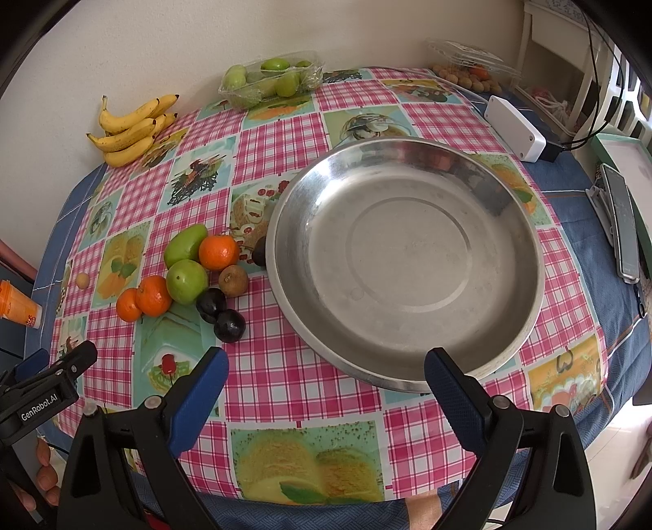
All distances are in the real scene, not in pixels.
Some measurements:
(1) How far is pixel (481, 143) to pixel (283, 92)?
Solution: Best guess: 328 mm.
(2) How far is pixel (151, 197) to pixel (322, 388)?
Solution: Best guess: 360 mm.
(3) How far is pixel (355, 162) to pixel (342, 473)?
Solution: Best guess: 275 mm.
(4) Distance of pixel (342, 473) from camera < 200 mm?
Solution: Yep
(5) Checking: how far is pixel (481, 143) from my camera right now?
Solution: 254 mm, roughly.
